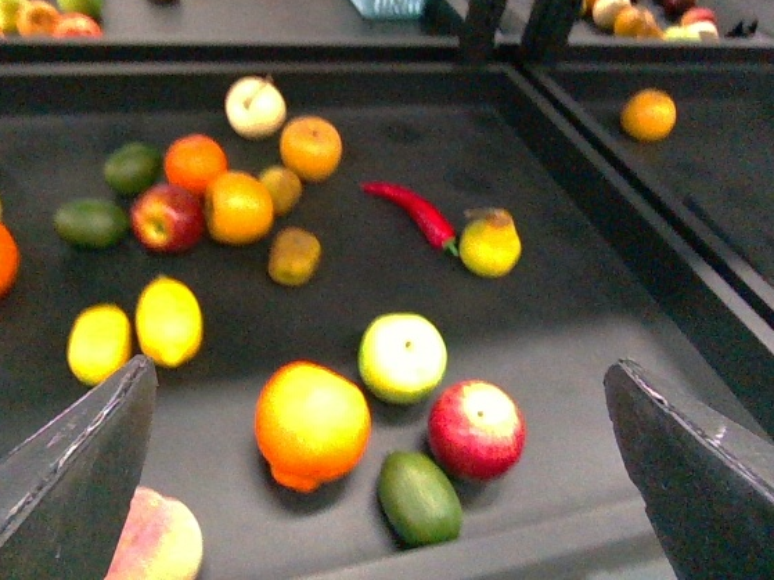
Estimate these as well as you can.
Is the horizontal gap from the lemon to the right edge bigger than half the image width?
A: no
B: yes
B
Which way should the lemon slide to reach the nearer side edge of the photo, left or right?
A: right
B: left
B
